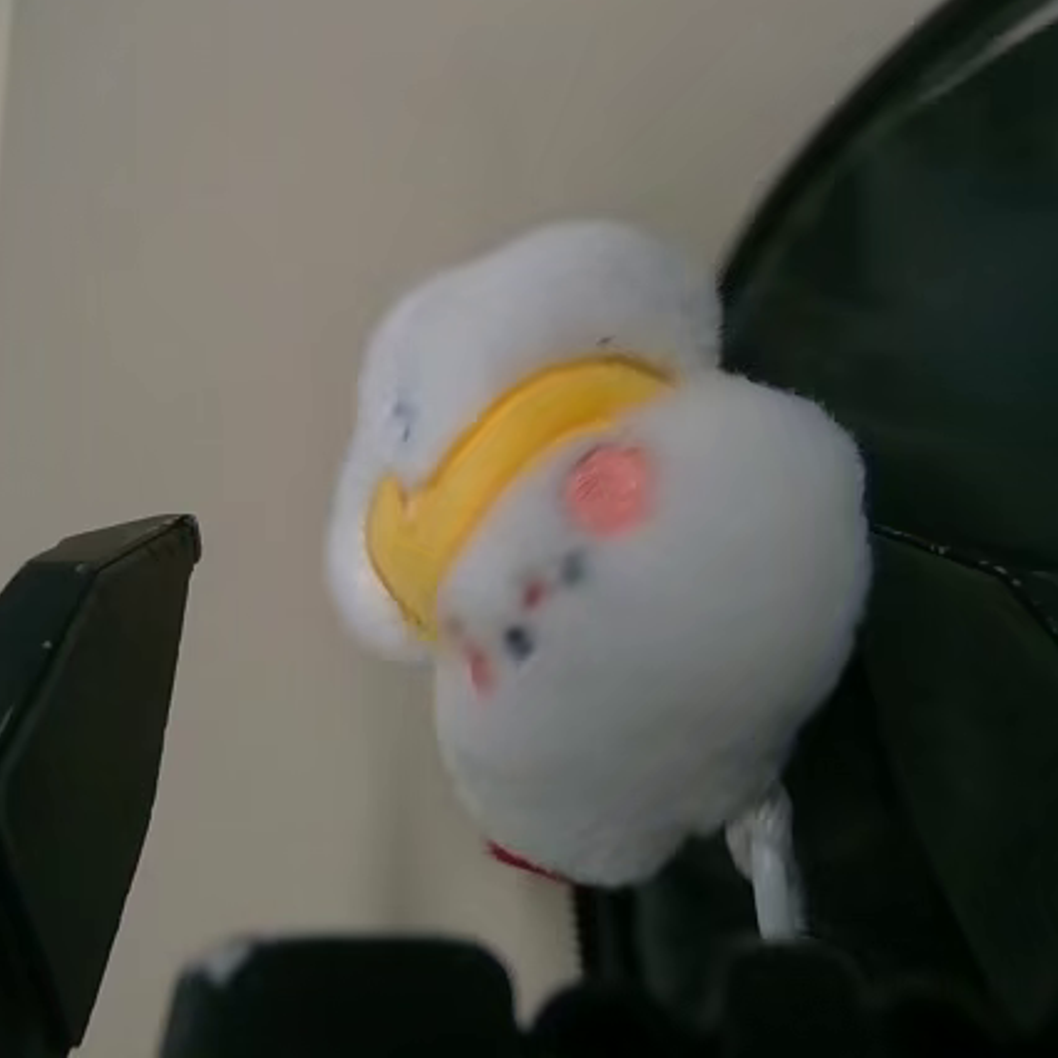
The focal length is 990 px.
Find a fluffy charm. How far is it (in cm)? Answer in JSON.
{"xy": [599, 614], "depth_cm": 8.4}
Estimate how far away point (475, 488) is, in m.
0.095
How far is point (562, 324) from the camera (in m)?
0.100
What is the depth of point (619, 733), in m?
0.084
